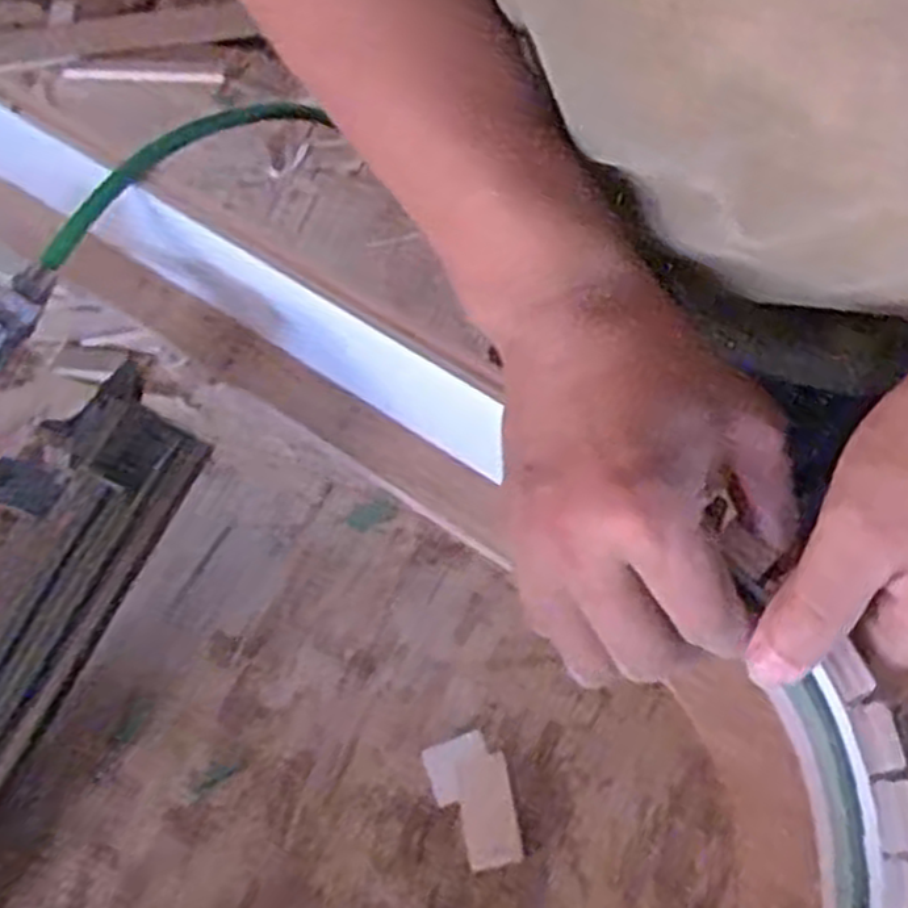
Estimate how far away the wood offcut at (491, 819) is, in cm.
40.1
